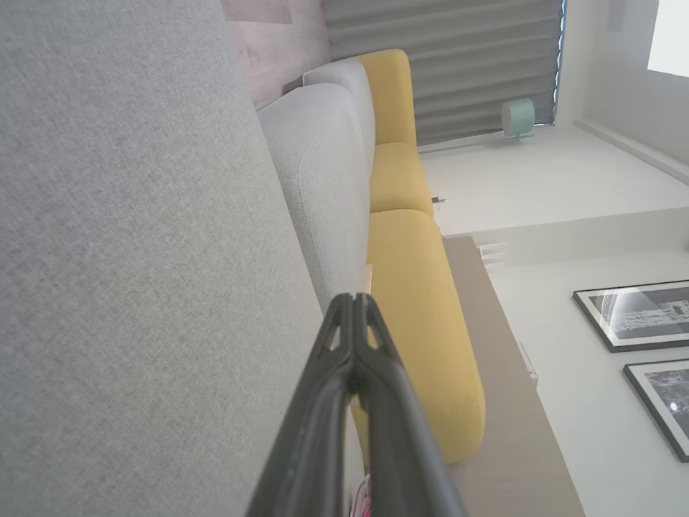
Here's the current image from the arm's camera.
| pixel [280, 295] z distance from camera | 0.342m. |
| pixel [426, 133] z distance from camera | 3.715m. |
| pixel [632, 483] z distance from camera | 1.042m. |
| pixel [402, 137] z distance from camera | 2.827m. |
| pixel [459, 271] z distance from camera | 1.774m. |
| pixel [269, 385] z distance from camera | 0.289m. |
